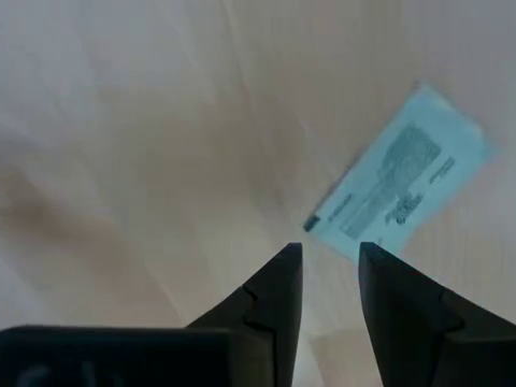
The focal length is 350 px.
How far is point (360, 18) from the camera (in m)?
0.100
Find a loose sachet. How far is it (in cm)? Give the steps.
Location: (402, 176)
Opposite edges: (341, 253), (461, 112)
Size in the image = √((461 − 341)² + (253 − 112)²) = 185 px
Actual size ≈ 6.5 cm
Distance = focal length × actual size ÷ size in the image = 350 × 6.5 ÷ 185 = 12.3 cm
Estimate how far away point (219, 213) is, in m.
0.125
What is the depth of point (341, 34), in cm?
10.2
